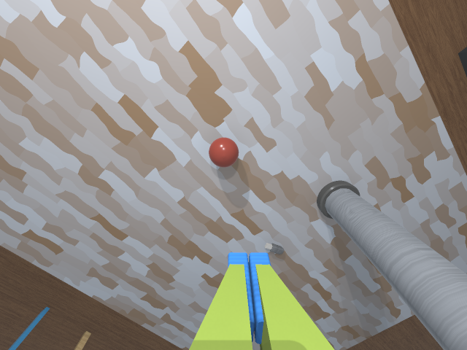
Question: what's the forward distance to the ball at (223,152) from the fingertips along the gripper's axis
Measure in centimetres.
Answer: ~25.0 centimetres

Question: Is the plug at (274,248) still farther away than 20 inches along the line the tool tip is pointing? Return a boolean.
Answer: False

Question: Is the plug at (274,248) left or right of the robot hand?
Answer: Right

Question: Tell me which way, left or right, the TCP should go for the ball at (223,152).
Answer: Left

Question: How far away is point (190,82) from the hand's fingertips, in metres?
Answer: ~0.334 metres

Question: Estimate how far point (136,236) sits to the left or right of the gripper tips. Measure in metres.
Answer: Left by 0.235 metres

